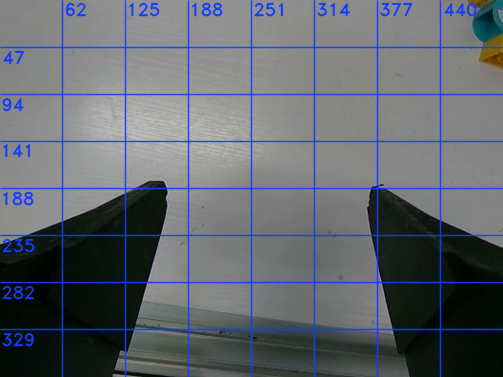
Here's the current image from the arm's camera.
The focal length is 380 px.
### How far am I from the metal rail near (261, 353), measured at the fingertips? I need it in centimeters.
about 25.4 cm

